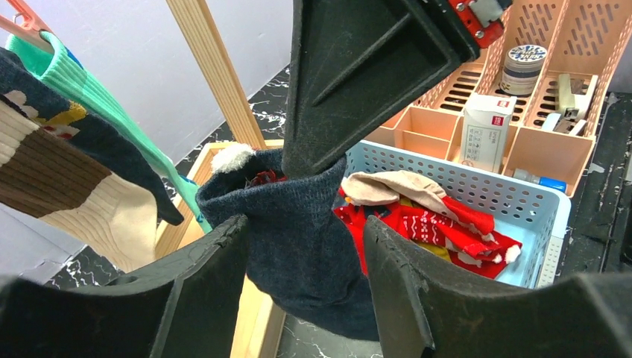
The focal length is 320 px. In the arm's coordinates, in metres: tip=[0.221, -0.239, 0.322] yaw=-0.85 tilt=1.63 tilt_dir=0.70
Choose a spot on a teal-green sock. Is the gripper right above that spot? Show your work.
Teal-green sock: at (58, 70)
Where the gripper would land: (304, 220)
Offset right in the image ≈ -0.183 m
Offset up in the image ≈ 0.138 m
Image right, in the arm's axes = (cos(yaw), sin(yaw)) = (cos(-0.85), sin(-0.85)) = (0.660, -0.751)
Image up, in the arm's axes = (-sin(yaw), cos(yaw)) = (0.751, 0.660)
Move = offset right * image right + offset up * image up = -0.183 * (0.660, -0.751) + 0.138 * (0.751, 0.660) = (-0.017, 0.229) m
Goal = tip + move = (0.221, -0.239) + (-0.017, 0.229) = (0.204, -0.010) m
Distance to move = sqrt((-0.017)^2 + 0.229^2) = 0.230 m
Lined up (within 0.02 m)? 0.230 >= 0.02, so no
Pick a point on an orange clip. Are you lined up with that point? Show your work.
Orange clip: at (27, 30)
Where the gripper would land: (304, 220)
Offset right in the image ≈ -0.206 m
Offset up in the image ≈ 0.165 m
Image right, in the arm's axes = (cos(yaw), sin(yaw)) = (cos(-0.85), sin(-0.85)) = (0.660, -0.751)
Image up, in the arm's axes = (-sin(yaw), cos(yaw)) = (0.751, 0.660)
Move = offset right * image right + offset up * image up = -0.206 * (0.660, -0.751) + 0.165 * (0.751, 0.660) = (-0.012, 0.264) m
Goal = tip + move = (0.221, -0.239) + (-0.012, 0.264) = (0.209, 0.025) m
Distance to move = sqrt((-0.012)^2 + 0.264^2) = 0.264 m
Lined up (within 0.02 m)? 0.264 >= 0.02, so no
